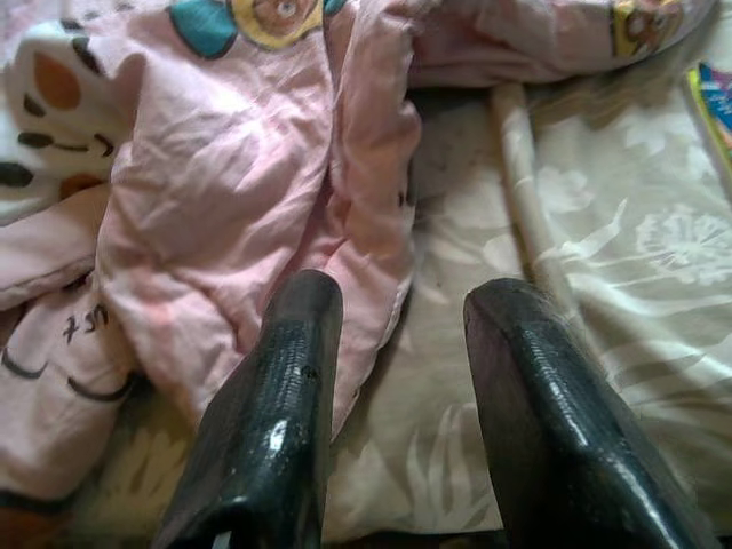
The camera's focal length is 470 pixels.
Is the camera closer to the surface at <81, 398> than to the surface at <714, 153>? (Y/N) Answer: Y
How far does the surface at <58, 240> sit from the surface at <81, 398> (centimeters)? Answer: 9.1 cm
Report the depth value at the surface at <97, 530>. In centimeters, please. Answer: 25.8 cm
